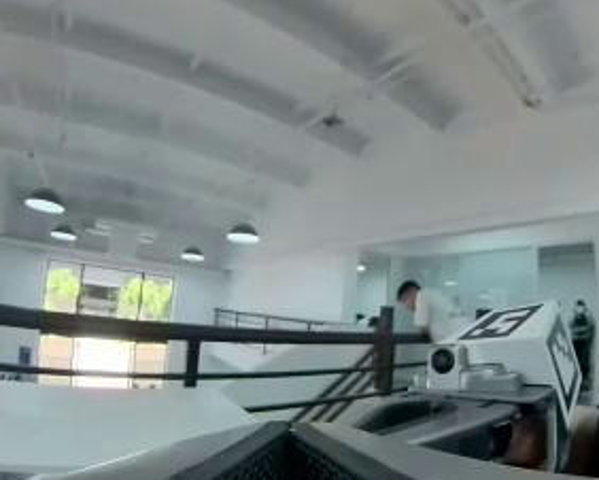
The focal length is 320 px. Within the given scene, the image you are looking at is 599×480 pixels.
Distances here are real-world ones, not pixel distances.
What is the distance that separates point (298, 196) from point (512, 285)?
4209 mm

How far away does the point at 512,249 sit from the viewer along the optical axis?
189.15 inches

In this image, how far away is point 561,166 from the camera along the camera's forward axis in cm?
285.8

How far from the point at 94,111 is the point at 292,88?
3007 mm

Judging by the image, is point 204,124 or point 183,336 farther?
point 204,124

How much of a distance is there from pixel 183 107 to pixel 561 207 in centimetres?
487.1

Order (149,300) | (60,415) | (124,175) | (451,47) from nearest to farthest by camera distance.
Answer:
1. (60,415)
2. (451,47)
3. (124,175)
4. (149,300)

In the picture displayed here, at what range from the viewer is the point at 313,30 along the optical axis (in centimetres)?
278.8

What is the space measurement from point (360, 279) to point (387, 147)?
2853 mm

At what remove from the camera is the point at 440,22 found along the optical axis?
8.556 feet

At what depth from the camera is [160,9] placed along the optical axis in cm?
272.9

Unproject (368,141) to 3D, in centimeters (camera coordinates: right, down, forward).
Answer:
(112.8, -161.6, 514.0)

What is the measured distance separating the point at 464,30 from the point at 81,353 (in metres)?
9.53

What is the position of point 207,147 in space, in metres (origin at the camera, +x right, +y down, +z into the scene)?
(-1.532, -1.571, 5.195)

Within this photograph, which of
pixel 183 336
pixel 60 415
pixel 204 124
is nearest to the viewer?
pixel 60 415

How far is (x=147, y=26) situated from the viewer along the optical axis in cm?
294.9

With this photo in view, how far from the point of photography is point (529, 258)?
4.57m

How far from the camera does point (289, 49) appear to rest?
3.30m

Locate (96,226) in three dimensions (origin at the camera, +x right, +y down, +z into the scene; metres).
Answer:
(-4.645, -0.381, 6.602)

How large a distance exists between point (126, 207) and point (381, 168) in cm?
565.0

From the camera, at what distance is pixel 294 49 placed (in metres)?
3.29

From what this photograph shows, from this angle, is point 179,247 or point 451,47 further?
point 179,247

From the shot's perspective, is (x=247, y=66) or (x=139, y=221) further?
(x=139, y=221)
